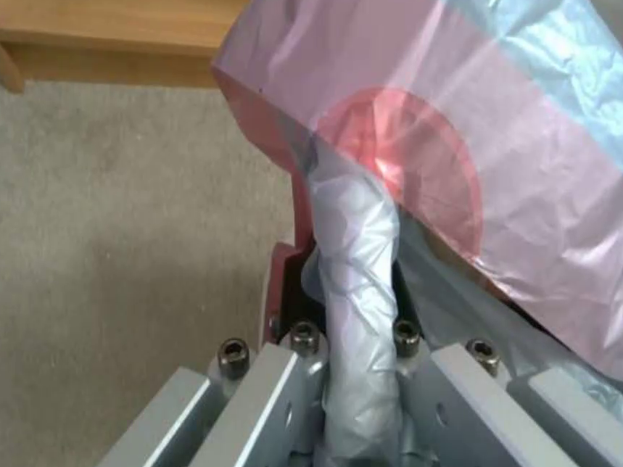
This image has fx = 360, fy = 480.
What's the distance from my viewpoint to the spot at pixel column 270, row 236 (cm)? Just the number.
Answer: 44.6
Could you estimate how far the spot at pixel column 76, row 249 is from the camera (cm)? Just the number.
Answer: 37.4
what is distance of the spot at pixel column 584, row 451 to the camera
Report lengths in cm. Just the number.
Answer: 7.0
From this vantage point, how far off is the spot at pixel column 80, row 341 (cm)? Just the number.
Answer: 34.8
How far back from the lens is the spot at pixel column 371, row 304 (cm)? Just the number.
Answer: 9.9
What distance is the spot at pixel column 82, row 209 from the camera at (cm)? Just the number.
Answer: 38.8
